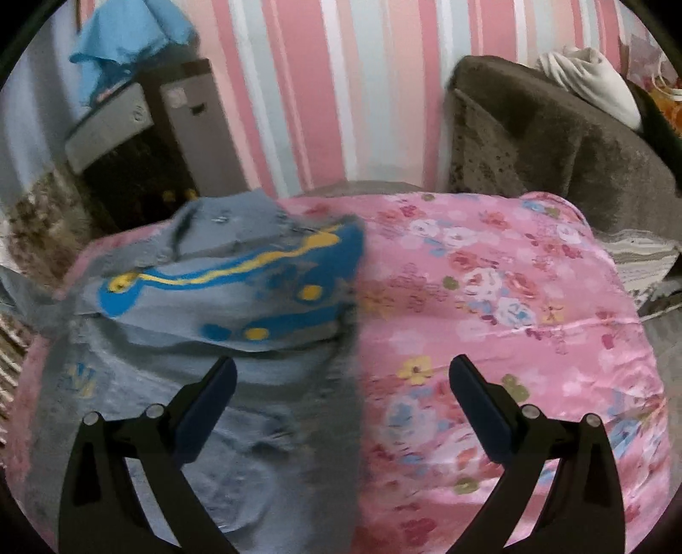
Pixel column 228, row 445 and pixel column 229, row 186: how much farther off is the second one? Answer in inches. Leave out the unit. 21.7
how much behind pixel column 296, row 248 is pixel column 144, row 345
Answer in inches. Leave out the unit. 1.3
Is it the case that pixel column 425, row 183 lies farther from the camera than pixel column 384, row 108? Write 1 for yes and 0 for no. 1
